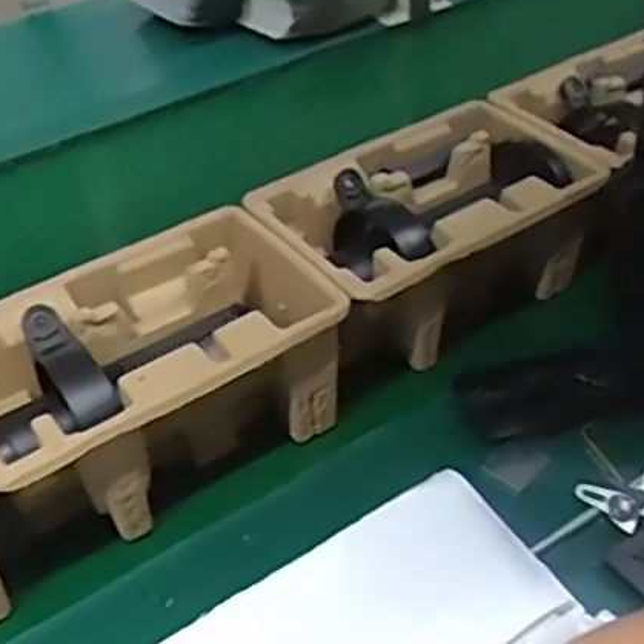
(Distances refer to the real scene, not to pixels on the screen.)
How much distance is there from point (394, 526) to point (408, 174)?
271mm

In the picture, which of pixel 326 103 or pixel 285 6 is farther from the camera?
pixel 326 103

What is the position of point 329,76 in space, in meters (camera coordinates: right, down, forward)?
(0.010, -0.296, 1.082)

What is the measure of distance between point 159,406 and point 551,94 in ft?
1.392

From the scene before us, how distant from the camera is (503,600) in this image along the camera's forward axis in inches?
19.06

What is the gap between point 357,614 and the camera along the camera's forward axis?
0.487m

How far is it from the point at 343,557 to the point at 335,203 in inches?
10.05

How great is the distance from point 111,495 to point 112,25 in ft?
2.617

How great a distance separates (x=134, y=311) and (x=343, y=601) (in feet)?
0.756

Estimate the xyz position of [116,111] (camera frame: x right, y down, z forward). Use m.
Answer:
(-0.287, -0.294, 1.269)

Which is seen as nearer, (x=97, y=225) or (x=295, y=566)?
(x=295, y=566)

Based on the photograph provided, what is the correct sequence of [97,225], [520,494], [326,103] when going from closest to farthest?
[520,494], [326,103], [97,225]

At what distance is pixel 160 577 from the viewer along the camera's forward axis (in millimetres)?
528

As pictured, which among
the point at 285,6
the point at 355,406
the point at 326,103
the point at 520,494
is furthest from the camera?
the point at 326,103

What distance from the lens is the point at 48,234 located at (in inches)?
49.24

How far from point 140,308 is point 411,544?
0.764 ft

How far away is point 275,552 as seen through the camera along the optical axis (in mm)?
522

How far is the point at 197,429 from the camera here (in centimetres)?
57.3

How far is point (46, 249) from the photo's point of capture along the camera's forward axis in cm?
126.2

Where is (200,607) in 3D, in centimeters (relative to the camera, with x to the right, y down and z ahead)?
(-6.7, 15.9, 50.4)

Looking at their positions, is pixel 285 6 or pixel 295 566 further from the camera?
pixel 285 6

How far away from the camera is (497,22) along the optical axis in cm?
98.8

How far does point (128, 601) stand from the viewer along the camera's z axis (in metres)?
0.521
